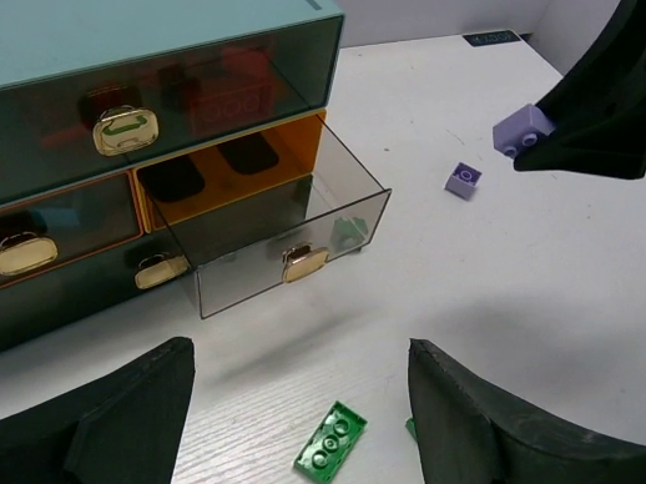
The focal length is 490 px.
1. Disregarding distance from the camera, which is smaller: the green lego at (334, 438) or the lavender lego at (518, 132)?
The lavender lego.
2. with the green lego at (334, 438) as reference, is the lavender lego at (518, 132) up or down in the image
Up.
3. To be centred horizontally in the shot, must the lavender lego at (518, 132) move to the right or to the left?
Left.
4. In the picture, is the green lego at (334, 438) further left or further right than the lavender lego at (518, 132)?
Left.
